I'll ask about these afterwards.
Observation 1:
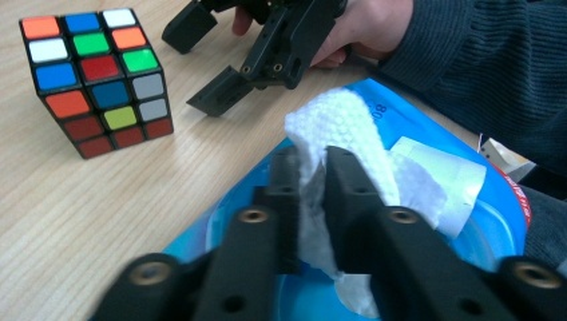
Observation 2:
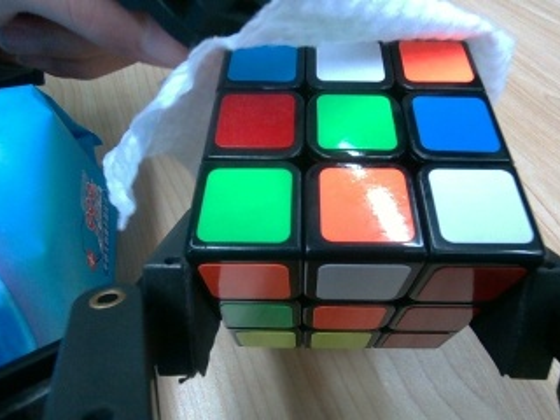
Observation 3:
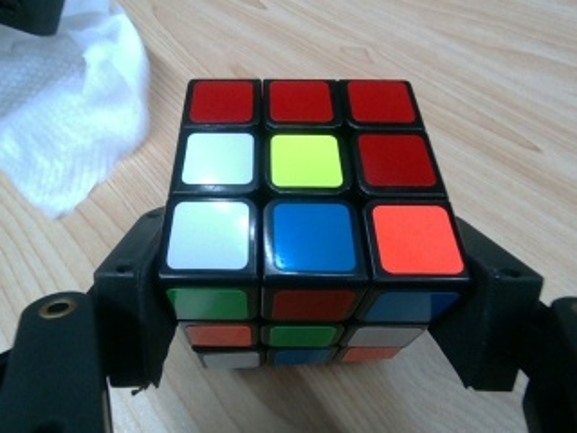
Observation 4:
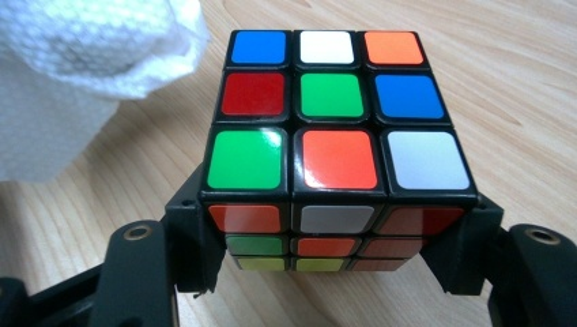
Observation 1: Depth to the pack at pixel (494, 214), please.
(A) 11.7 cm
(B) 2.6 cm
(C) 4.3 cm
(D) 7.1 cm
A
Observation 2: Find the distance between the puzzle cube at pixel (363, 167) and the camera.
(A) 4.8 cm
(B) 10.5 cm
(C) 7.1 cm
C
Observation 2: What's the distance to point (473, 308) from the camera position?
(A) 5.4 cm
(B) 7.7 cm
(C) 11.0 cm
B
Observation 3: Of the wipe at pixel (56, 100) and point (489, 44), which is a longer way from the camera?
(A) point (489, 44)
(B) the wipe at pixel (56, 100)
A
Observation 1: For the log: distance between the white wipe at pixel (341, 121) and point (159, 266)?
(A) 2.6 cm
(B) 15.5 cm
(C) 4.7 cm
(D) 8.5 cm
D
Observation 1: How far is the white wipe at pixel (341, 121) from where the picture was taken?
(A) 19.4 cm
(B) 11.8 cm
B
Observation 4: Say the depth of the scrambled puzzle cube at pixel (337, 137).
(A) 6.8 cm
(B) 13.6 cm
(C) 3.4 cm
A
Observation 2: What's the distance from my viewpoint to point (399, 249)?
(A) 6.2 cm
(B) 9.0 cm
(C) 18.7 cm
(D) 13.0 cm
A
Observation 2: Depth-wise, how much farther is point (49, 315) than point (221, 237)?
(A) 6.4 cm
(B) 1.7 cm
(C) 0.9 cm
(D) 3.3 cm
D
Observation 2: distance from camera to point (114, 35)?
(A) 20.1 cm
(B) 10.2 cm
B
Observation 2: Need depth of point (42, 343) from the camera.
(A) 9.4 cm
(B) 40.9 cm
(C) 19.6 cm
A
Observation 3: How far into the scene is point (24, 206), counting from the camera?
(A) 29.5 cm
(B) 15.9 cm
B
